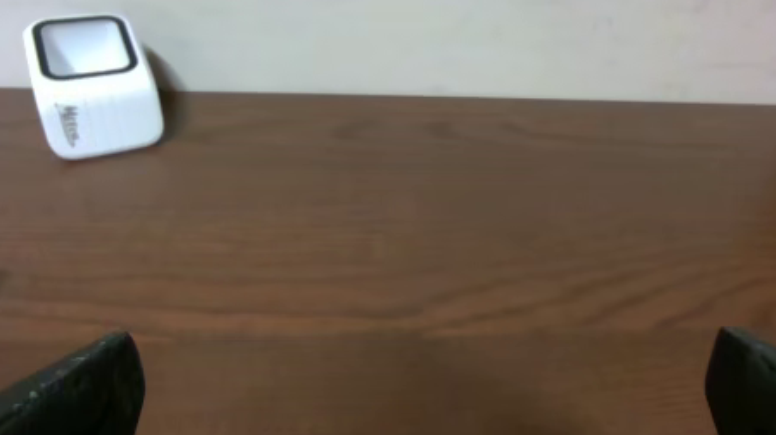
Prompt: Estimate the distance between the camera and the white barcode scanner.
Response: The depth is 442 millimeters.

Prompt: Measure the sideways offset of the white barcode scanner from the jaws.
Response: Just about 259 millimeters to the left.

